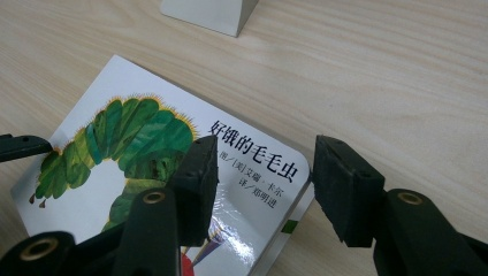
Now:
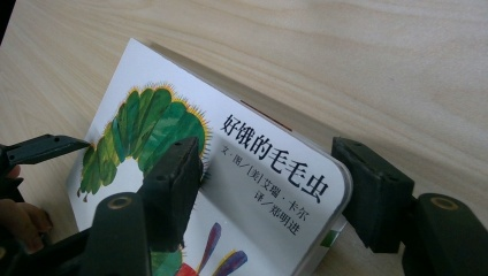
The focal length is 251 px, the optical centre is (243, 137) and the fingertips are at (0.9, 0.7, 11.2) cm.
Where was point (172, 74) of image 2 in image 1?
[159, 87]
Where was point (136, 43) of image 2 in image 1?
[120, 58]
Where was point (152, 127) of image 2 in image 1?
[136, 131]
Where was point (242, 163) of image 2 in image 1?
[227, 157]
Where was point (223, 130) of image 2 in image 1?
[211, 132]
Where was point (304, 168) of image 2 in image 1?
[279, 158]
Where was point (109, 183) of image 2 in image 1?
[80, 185]
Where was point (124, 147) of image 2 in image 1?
[102, 150]
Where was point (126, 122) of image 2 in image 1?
[104, 127]
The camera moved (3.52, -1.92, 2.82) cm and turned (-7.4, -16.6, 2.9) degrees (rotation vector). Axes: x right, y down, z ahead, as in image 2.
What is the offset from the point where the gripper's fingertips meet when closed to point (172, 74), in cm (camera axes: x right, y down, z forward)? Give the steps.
Match in image 1: (159, 87)
Lens distortion: small
Without the rotation = (159, 87) rotated by (7.4, 16.6, -2.9) degrees = (230, 58)
Parallax in x = 230 - 172 = 58 px
Pixels from centre = 230 - 243 = -13 px
Depth = (focal length * move right - pixels from centre * move ahead) / parallax = (251 * 3.52 - (-13) * 2.82) / 58 = (883.52 - (-36.66)) / 58 = 920.18 / 58 = 15.9 cm
Right of the camera = (x - centre x) * depth / focal length = (172 - 243) * 15.9 / 251 = -4.5 cm
Down from the camera = (y - centre y) * depth / focal length = (74 - 137) * 15.9 / 251 = -4.0 cm
Offset = (right, down, depth) - fingertips = (-4.5, -4.0, 15.9) - (0.9, 0.7, 11.2) = (-5.4, -4.7, 4.7) cm
Would closing now pinch that exact spot? no
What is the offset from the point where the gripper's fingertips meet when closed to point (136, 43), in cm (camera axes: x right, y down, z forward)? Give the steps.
Match in image 1: (120, 58)
Lens distortion: small
Without the rotation = (120, 58) rotated by (7.4, 16.6, -2.9) degrees = (193, 34)
Parallax in x = 193 - 136 = 57 px
Pixels from centre = 193 - 243 = -50 px
Depth = (focal length * move right - pixels from centre * move ahead) / parallax = (251 * 3.52 - (-50) * 2.82) / 57 = (883.52 - (-141)) / 57 = 1024.52 / 57 = 18.0 cm
Right of the camera = (x - centre x) * depth / focal length = (136 - 243) * 18.0 / 251 = -7.7 cm
Down from the camera = (y - centre y) * depth / focal length = (43 - 137) * 18.0 / 251 = -6.7 cm
Offset = (right, down, depth) - fingertips = (-7.7, -6.7, 18.0) - (0.9, 0.7, 11.2) = (-8.6, -7.4, 6.8) cm
Would closing now pinch that exact spot? no
